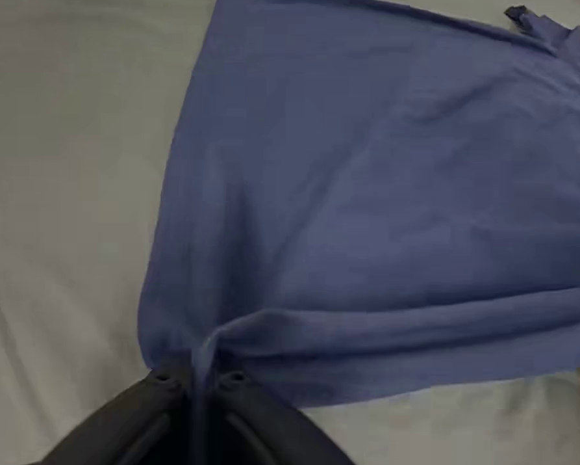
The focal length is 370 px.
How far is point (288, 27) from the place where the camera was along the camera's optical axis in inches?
13.19

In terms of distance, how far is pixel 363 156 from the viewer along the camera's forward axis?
0.241m

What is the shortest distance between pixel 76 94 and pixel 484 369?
36.1 cm

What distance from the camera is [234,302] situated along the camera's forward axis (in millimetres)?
179

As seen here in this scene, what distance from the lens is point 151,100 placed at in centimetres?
27.0

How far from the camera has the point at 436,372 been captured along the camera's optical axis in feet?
0.558

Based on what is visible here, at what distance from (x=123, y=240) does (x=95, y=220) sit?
26 mm

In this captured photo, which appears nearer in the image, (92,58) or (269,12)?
(92,58)

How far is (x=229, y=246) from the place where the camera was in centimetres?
19.5

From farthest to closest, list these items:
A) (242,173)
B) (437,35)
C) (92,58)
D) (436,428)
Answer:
1. (437,35)
2. (92,58)
3. (242,173)
4. (436,428)

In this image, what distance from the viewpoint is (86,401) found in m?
0.150

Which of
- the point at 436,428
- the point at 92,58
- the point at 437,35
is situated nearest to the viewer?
the point at 436,428

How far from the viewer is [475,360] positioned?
17.3 centimetres

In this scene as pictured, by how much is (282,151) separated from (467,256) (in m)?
0.133

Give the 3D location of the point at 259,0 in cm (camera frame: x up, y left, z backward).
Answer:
(26.7, 2.4, -37.0)

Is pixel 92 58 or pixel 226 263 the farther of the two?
pixel 92 58

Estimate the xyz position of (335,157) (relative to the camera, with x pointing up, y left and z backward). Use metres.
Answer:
(0.049, -0.031, -0.240)

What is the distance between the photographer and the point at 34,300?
173mm

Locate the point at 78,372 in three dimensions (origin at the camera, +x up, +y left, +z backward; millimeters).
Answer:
(-74, 103, -158)

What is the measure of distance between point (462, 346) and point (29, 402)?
222 millimetres

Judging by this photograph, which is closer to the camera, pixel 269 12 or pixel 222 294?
pixel 222 294

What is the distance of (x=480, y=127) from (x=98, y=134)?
30.7cm

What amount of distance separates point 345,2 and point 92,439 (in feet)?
1.495
